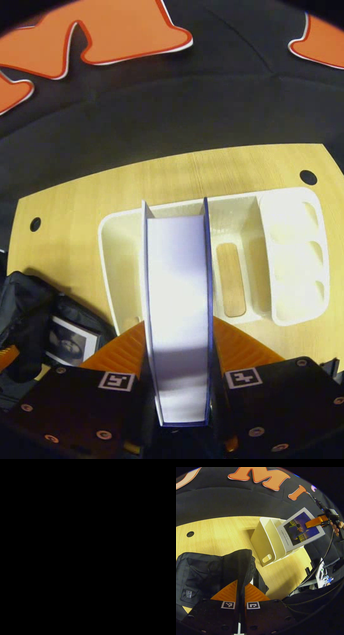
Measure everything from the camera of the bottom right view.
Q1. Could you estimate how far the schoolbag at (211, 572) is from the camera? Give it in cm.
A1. About 26.9 centimeters from the camera.

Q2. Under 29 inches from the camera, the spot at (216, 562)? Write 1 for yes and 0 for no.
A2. 1

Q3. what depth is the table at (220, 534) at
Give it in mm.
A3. Estimated at 428 millimeters.

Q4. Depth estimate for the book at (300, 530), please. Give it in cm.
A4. It's about 31.9 centimeters away.

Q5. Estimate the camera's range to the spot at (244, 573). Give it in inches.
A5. 4.9 inches from the camera.

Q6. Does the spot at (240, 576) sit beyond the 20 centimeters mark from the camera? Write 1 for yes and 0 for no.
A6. 0

